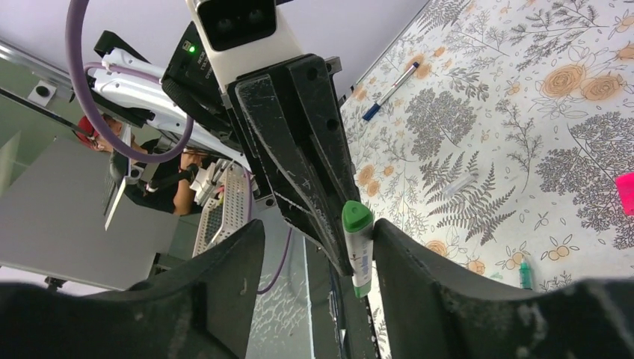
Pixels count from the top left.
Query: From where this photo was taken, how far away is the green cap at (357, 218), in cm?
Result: 12.8
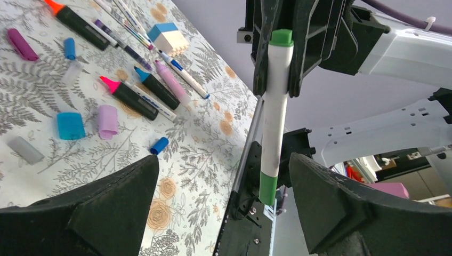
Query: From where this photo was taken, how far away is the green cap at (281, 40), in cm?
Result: 12.0
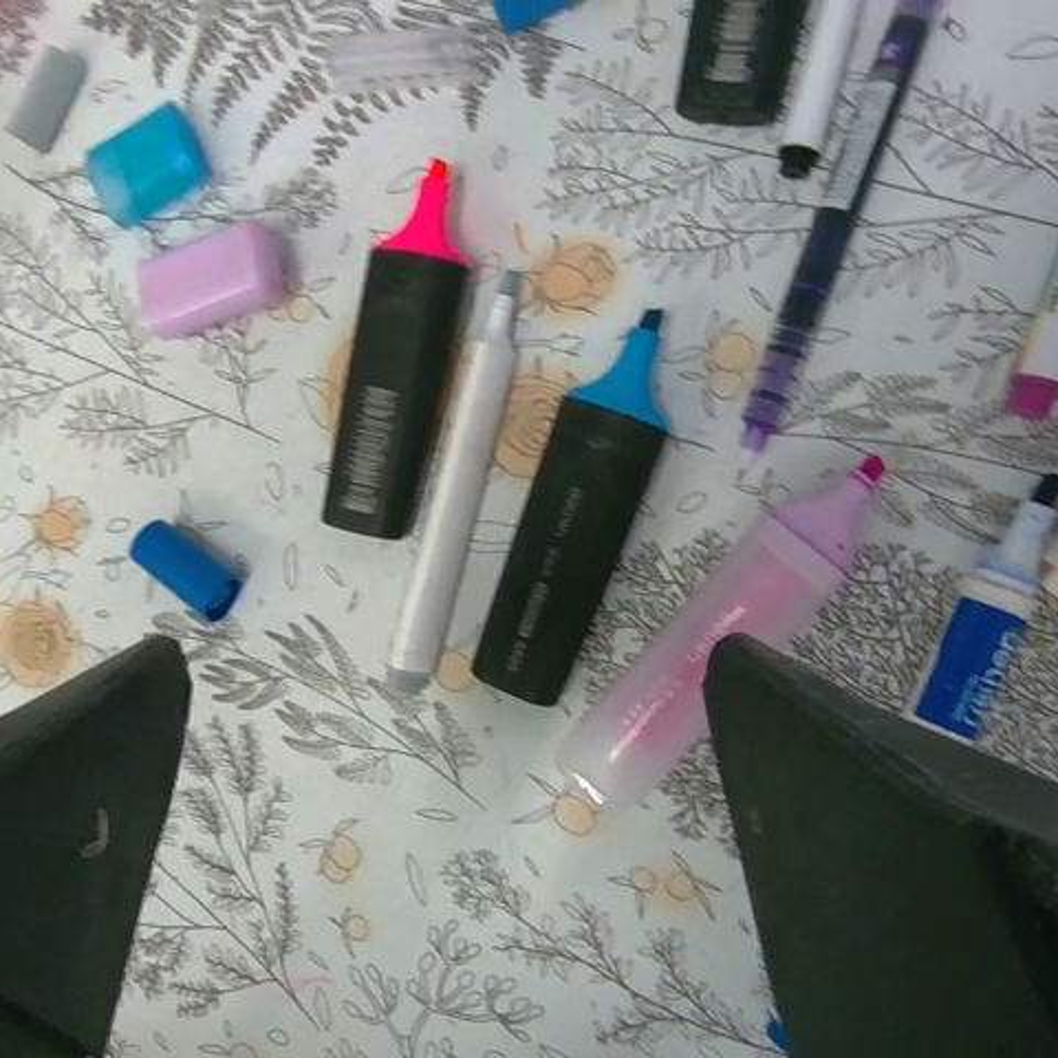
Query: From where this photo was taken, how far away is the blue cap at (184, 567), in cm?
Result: 26.6
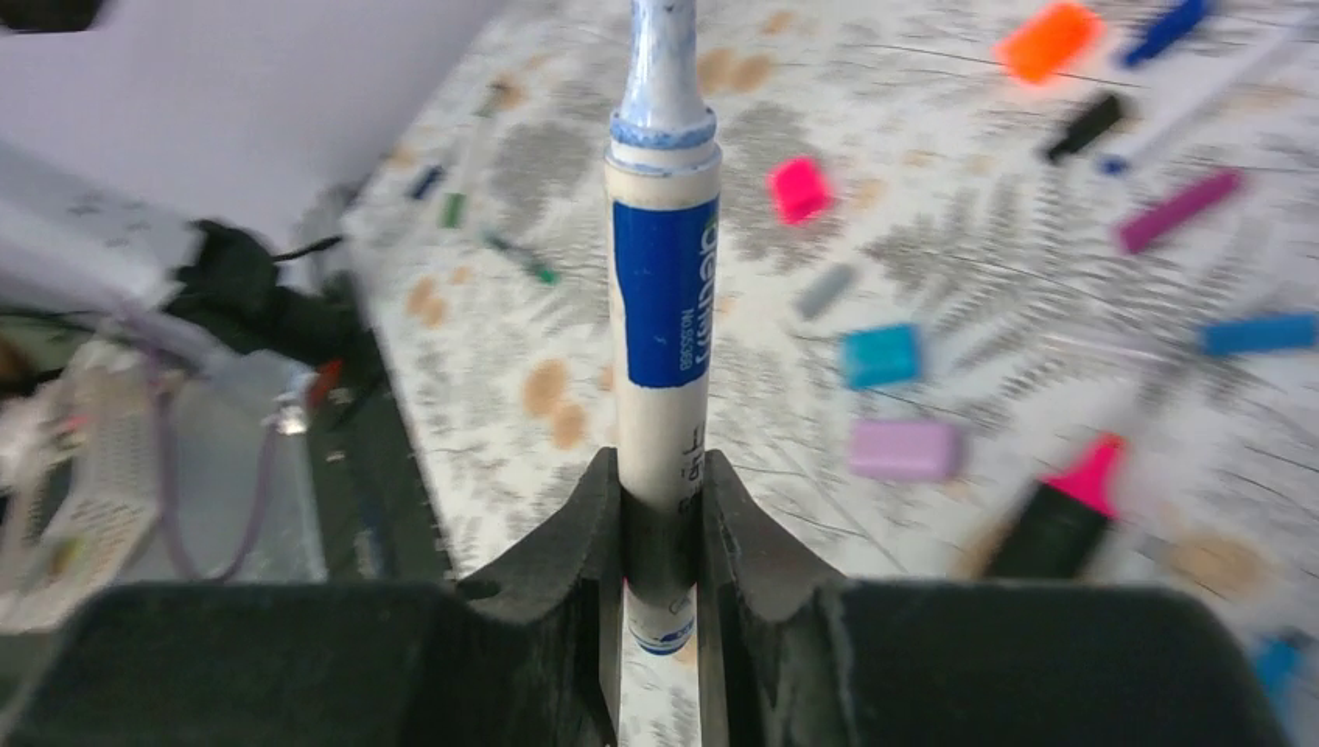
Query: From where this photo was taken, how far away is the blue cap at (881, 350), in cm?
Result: 28.6
